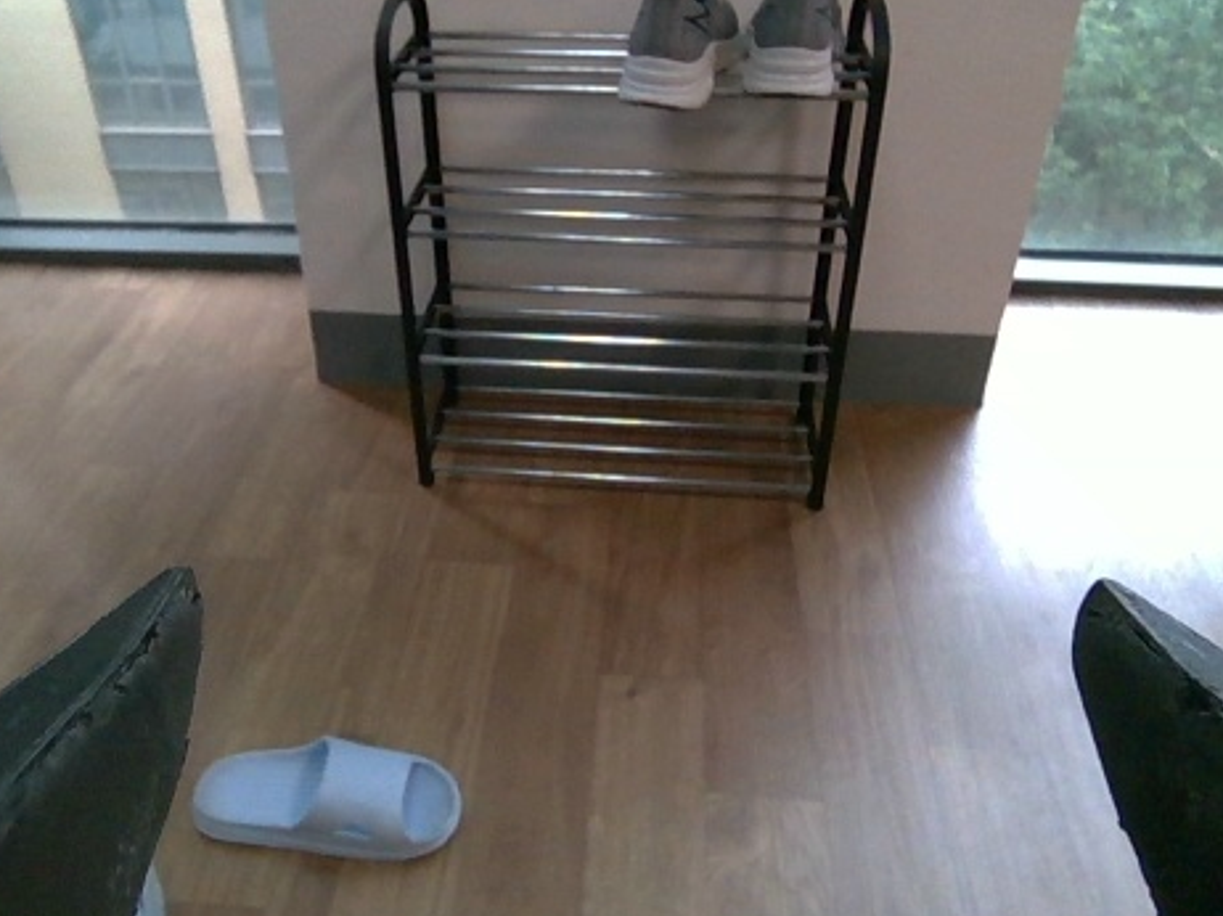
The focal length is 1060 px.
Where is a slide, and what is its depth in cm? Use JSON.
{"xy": [329, 798], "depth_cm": 83.5}
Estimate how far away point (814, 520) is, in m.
1.194
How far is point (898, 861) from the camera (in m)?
0.850
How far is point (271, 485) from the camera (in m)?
1.257
